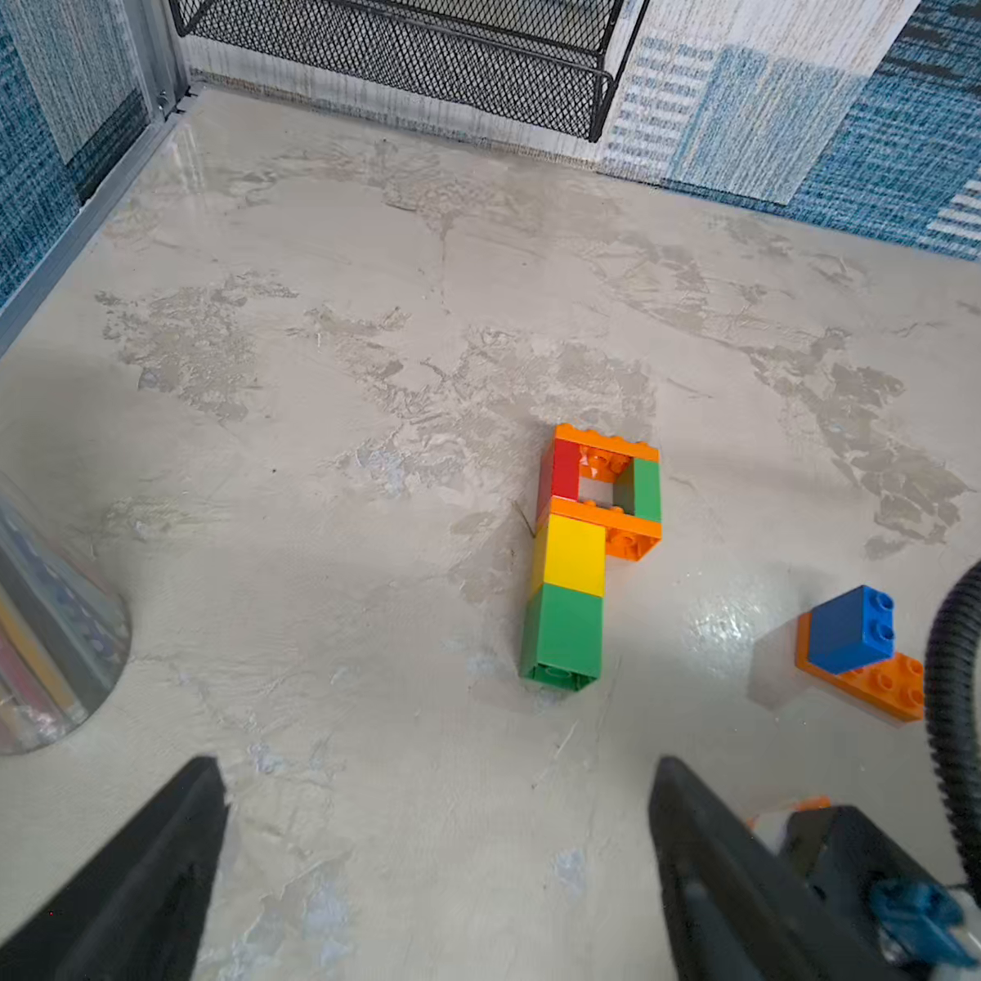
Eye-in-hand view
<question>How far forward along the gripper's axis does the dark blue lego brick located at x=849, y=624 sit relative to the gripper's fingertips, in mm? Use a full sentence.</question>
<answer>Only counting the approach direction, the dark blue lego brick located at x=849, y=624 is forward of the fingertip plane by 156 mm.</answer>
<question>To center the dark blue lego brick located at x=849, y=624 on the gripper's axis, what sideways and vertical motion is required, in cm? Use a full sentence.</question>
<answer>The in-plane displacement from the gripper axis to the dark blue lego brick located at x=849, y=624 amounts to 21.1 cm to the right and 10.3 cm down.</answer>
